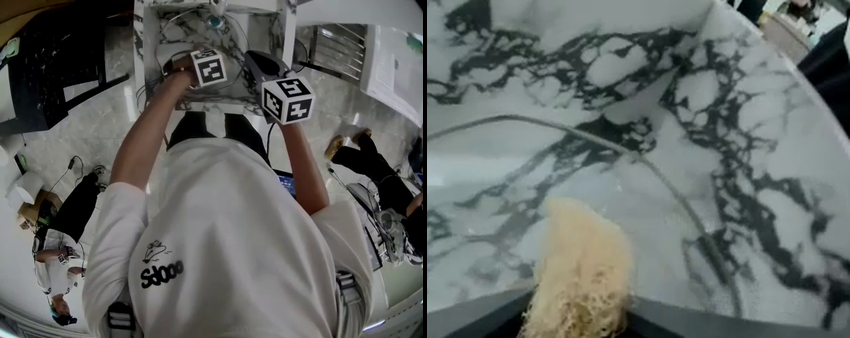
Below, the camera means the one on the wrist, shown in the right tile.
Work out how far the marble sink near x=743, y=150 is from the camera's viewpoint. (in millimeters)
Close to 168 mm.
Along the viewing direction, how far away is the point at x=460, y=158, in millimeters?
I'd estimate 175 mm.
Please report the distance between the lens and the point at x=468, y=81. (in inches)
Estimated at 7.4 in.
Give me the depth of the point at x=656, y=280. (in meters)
I'd estimate 0.192 m.
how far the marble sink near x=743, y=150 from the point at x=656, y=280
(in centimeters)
roughly 13.1 cm
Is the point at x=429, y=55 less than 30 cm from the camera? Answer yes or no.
Yes.
